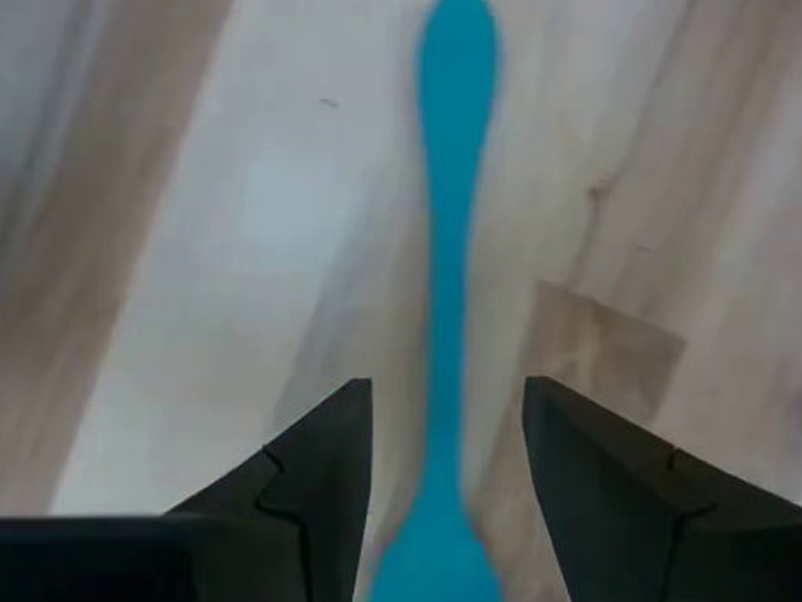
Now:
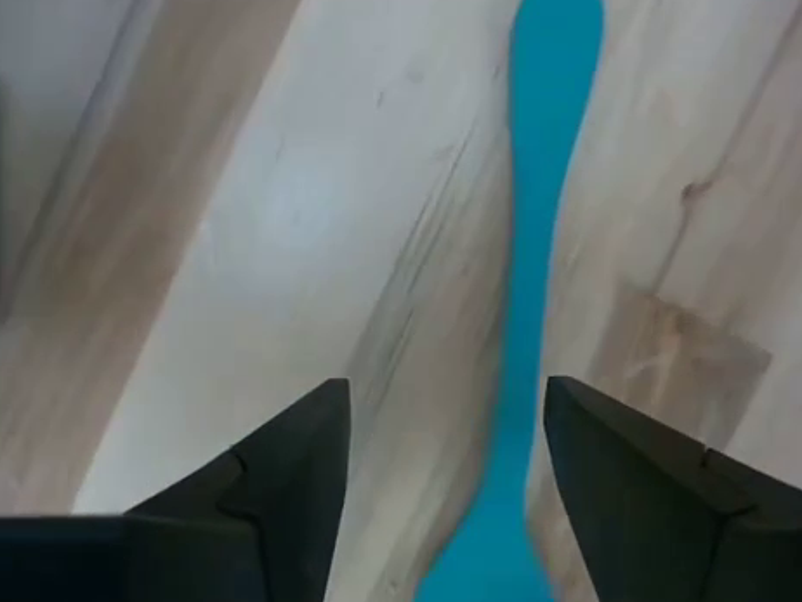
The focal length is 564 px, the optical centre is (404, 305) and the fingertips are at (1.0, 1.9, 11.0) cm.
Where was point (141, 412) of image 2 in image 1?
[107, 426]
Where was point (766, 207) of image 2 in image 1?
[669, 202]
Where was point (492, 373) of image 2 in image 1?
[423, 374]
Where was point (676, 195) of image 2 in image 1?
[582, 196]
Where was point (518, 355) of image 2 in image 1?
[444, 355]
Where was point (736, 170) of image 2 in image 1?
[638, 169]
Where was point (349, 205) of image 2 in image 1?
[281, 226]
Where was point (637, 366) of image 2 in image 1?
[561, 359]
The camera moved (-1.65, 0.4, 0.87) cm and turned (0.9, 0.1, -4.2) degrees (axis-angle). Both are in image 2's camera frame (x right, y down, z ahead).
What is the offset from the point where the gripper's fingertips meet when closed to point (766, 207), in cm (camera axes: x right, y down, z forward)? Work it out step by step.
Match in image 1: (669, 202)
Lens distortion: small
With the camera's turn undone = (669, 202) rotated by (-0.9, -0.1, 4.2) degrees = (674, 231)
Parallax in x = 674 − 766 = -92 px
Pixels from centre = 674 − 404 = 270 px
Depth = (focal length × move right − pixels from centre × move ahead) / parallax = (564 × (-1.65) − 270 × 0.87) / (-92) = (-930.6 − 234.9) / (-92) = -1165.5 / (-92) = 12.7 cm
Right of the camera = (x − centre x) × depth / focal length = (766 − 404) × 12.7 / 564 = 8.2 cm
Down from the camera = (y − centre y) × depth / focal length = (207 − 305) × 12.7 / 564 = -2.2 cm
From the fingertips = (right, down, depth) − fingertips = (8.2, -2.2, 12.7) − (1.0, 1.9, 11.0) = (7.2, -4.1, 1.7) cm
Between the fingers? no
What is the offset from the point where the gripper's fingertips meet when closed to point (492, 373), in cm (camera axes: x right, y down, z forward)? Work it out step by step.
Match in image 1: (423, 374)
Lens distortion: small
With the camera's turn undone = (423, 374) rotated by (-0.9, -0.1, 4.2) degrees = (417, 384)
Parallax in x = 417 − 492 = -75 px
Pixels from centre = 417 − 404 = 13 px
Depth = (focal length × move right − pixels from centre × move ahead) / parallax = (564 × (-1.65) − 13 × 0.87) / (-75) = (-930.6 − 11.31) / (-75) = -941.91 / (-75) = 12.6 cm
Right of the camera = (x − centre x) × depth / focal length = (492 − 404) × 12.6 / 564 = 2.0 cm
Down from the camera = (y − centre y) × depth / focal length = (373 − 305) × 12.6 / 564 = 1.5 cm
From the fingertips = (right, down, depth) − fingertips = (2.0, 1.5, 12.6) − (1.0, 1.9, 11.0) = (1.0, -0.4, 1.6) cm
Between the fingers? no
